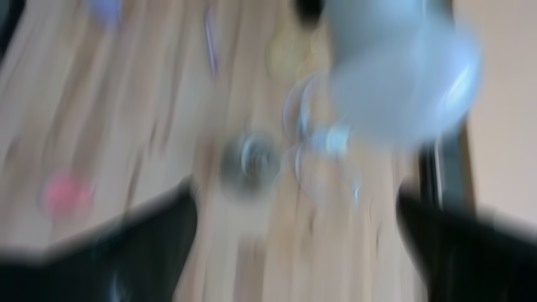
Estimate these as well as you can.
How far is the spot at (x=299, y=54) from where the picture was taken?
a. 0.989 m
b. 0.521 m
b.

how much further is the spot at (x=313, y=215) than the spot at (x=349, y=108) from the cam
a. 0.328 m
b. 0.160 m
a.

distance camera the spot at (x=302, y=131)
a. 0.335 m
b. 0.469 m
b.

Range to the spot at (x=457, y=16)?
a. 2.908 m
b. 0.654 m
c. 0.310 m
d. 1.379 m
b.

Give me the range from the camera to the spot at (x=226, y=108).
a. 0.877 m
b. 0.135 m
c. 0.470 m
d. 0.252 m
c.

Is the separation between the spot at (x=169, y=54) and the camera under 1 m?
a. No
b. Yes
b.

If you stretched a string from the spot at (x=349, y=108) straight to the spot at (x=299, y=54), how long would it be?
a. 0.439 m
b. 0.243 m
a.

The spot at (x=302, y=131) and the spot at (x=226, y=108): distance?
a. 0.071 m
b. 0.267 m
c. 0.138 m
c.

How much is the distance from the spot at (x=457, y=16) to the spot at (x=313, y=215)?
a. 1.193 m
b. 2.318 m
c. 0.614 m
c.

